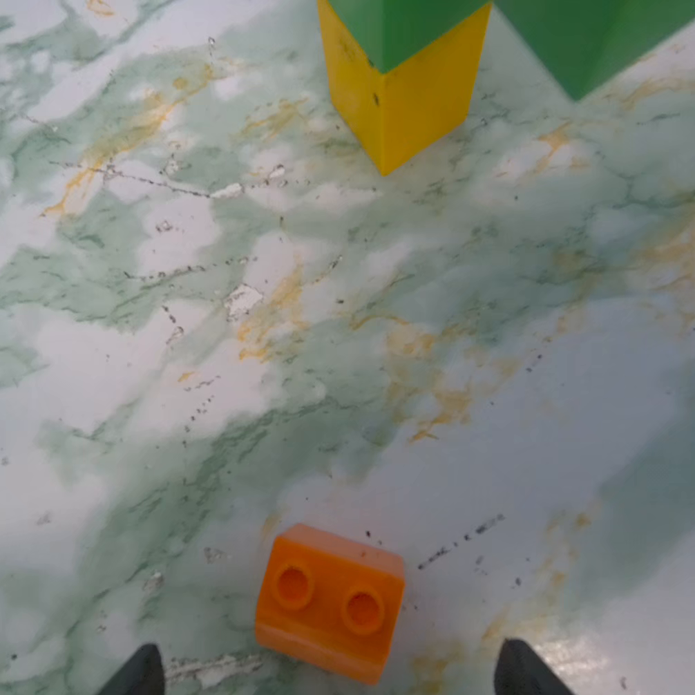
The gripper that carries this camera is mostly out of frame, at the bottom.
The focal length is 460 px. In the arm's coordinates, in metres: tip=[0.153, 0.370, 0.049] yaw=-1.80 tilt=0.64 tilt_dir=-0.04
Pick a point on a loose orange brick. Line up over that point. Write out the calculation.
Loose orange brick: pixel (329, 603)
Spot straight below the gripper: (329, 647)
Offset right in the image ≈ 0.000 m
Offset up in the image ≈ 0.009 m
Image right, in the arm's axes = (cos(yaw), sin(yaw)) = (cos(-1.80), sin(-1.80)) = (-0.227, -0.974)
Image up, in the arm's axes = (-sin(yaw), cos(yaw)) = (0.974, -0.227)
Move = offset right · image right + offset up · image up = 0.000 · (-0.227, -0.974) + 0.009 · (0.974, -0.227) = (0.009, -0.002) m
Goal = tip + move = (0.153, 0.370) + (0.009, -0.002) = (0.162, 0.368) m
Distance to move = √(0.009² + (-0.002)²) = 0.009 m
Lined up to begin with (within 0.02 m)? 0.009 < 0.02, so yes
